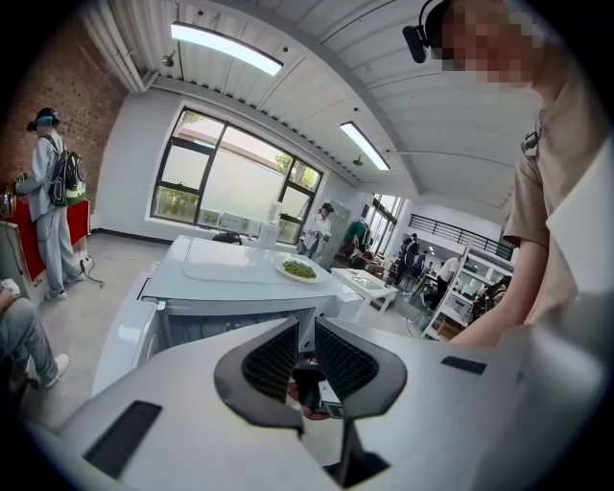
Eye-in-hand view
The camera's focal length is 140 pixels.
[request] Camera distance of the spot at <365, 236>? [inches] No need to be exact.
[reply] It's 186 in away.
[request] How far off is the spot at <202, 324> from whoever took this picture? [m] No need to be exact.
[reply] 0.33 m from the camera.
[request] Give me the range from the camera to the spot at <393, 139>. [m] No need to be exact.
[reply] I'd estimate 1.62 m.
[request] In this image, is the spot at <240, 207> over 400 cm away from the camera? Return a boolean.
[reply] false
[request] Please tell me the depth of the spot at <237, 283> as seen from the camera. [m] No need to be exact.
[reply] About 0.24 m.
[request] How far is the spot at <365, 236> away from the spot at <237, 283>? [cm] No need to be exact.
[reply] The distance is about 498 cm.
